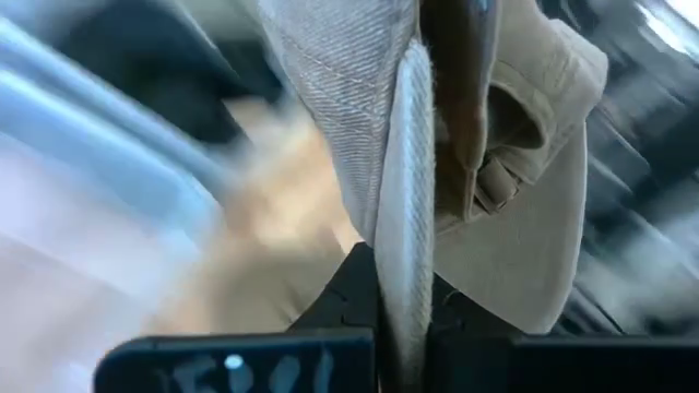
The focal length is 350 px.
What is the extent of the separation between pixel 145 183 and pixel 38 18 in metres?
0.184

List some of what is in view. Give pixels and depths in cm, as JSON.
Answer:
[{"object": "tan hat", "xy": [403, 251], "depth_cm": 7.1}]

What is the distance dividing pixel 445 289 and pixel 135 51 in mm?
428

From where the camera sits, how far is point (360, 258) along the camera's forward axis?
3.71 inches

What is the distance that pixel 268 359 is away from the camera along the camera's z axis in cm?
3.6

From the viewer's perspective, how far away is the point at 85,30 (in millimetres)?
349

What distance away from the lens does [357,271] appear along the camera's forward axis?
0.279 ft

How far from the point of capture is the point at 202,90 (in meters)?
0.412

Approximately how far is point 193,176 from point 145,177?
0.136ft

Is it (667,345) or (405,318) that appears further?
(405,318)

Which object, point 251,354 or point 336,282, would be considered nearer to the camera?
point 251,354

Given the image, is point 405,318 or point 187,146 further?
point 187,146

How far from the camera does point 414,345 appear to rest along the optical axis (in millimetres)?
70

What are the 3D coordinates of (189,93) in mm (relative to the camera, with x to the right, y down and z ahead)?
(-187, -122, 404)

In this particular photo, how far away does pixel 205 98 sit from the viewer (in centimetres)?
41.4

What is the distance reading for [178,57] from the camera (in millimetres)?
396

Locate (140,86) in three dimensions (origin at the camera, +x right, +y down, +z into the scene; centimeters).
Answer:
(-22.8, -12.1, 37.6)

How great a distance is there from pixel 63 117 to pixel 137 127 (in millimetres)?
59
